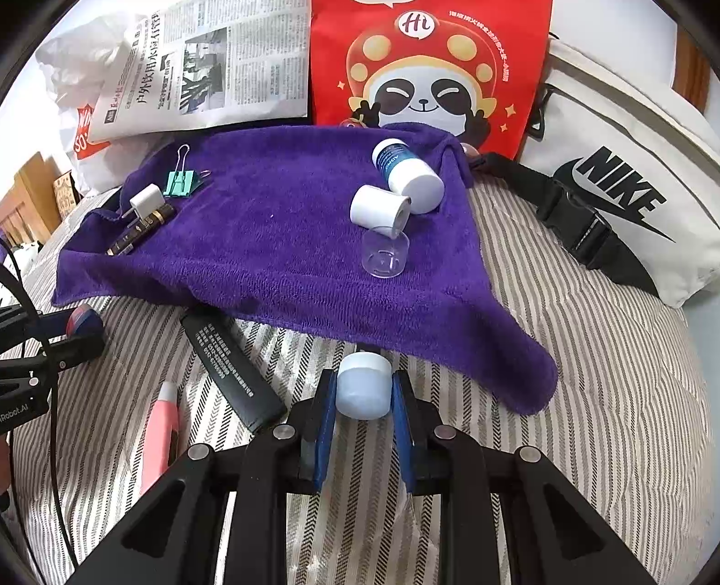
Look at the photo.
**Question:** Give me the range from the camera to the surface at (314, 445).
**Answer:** 6.8 cm

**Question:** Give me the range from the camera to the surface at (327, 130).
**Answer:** 24.6 cm

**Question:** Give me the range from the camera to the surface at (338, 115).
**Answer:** 25.0 cm

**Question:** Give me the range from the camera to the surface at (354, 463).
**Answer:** 10.3 cm

